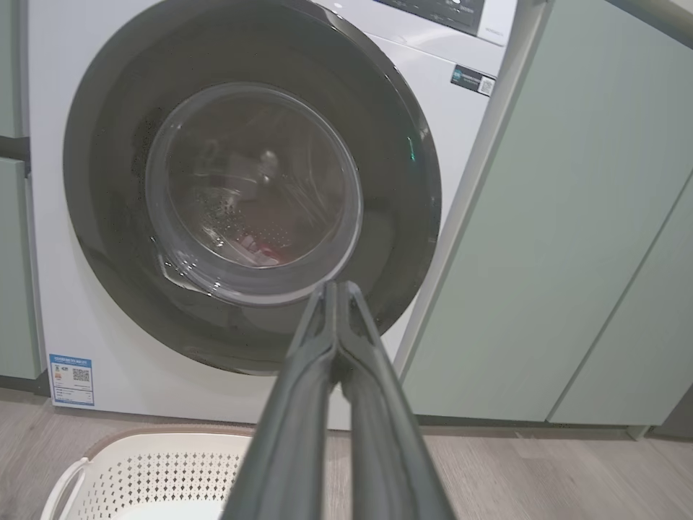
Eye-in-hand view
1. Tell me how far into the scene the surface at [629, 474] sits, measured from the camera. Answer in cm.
86.8 cm
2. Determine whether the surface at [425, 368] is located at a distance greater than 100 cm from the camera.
no
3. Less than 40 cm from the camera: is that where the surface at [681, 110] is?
no
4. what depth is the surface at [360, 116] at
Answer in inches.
17.9 in
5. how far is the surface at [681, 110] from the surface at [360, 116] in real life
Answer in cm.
57.2 cm
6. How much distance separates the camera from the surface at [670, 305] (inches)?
29.7 in
